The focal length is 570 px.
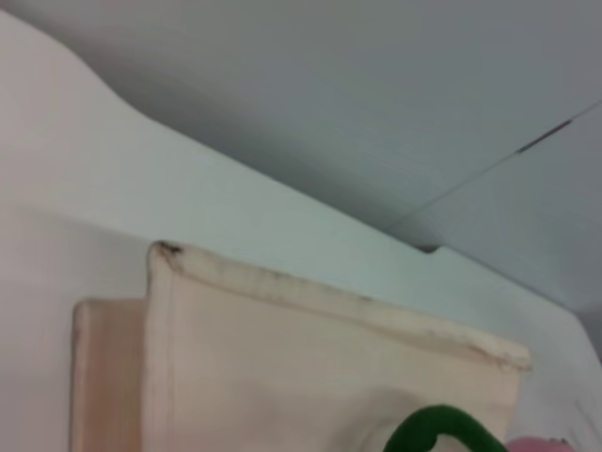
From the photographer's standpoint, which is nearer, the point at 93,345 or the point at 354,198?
the point at 93,345

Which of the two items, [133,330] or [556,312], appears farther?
[556,312]

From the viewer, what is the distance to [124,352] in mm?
235

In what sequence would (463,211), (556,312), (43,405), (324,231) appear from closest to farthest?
(43,405), (324,231), (463,211), (556,312)

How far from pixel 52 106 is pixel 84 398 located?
0.143m

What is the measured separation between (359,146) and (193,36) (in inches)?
6.01

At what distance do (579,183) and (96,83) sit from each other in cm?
41.8

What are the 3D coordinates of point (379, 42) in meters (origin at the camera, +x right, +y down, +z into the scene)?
(0.050, -0.110, 0.342)

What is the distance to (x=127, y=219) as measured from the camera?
0.910ft

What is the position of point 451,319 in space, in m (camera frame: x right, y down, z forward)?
(0.135, 0.079, 0.498)

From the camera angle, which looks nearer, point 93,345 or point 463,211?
point 93,345

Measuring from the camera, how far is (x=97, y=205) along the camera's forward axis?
0.268 m

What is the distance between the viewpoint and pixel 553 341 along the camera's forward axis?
0.685 m

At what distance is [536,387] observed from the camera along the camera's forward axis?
56.4 cm

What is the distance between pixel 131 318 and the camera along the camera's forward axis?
0.807 feet

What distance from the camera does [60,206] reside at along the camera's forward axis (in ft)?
0.828

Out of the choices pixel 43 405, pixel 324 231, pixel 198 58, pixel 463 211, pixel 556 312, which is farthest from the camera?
pixel 556 312

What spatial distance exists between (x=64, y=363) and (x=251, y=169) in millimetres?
198

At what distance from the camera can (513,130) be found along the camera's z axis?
0.435 meters

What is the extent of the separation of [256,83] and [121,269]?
15.2cm

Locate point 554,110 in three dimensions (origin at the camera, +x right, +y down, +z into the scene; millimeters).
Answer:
(190, -86, 423)

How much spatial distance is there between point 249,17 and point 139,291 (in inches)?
6.25

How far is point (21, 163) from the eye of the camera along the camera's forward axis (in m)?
0.248
